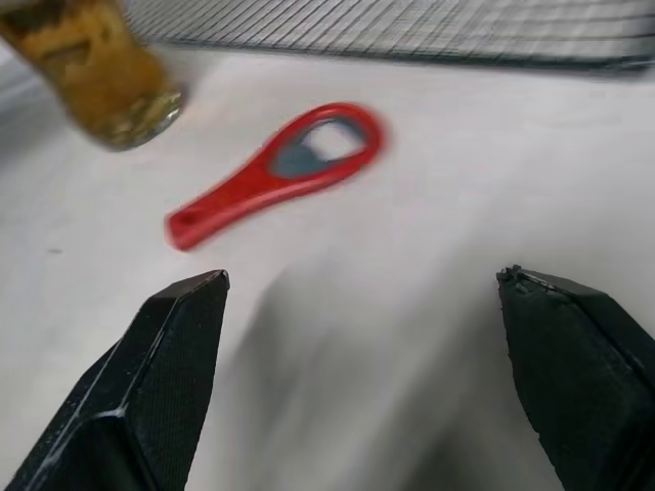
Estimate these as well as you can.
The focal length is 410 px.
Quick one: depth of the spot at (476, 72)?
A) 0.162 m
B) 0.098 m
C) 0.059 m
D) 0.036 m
A)

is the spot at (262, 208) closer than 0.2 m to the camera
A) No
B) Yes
B)

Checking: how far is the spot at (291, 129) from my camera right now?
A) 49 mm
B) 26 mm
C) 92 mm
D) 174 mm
D)

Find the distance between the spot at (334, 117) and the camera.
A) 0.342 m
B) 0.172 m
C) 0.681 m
B)

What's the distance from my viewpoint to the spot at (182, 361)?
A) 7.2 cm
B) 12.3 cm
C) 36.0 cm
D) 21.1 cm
A)

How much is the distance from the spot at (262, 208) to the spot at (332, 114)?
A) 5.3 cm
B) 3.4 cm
A)

